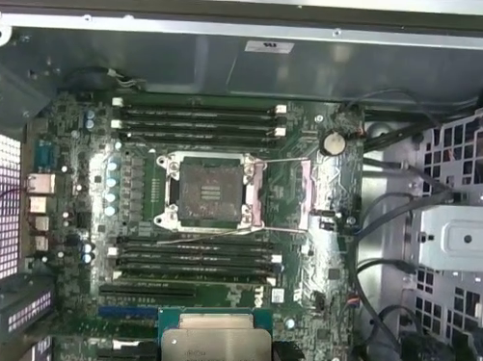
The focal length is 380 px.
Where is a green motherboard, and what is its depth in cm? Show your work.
Pixel: (181, 200)
Opposite edges: (31, 240), (337, 240)
Span in pixels = 337 - 31 = 306 px
Actual span: about 28.6 cm
Distance from the camera = focal length * actual span / span in pixels = 380 * 28.6 / 306 = 35.5 cm
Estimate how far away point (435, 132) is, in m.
0.352
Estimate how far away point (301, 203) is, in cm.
36.3
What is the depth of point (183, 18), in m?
0.209
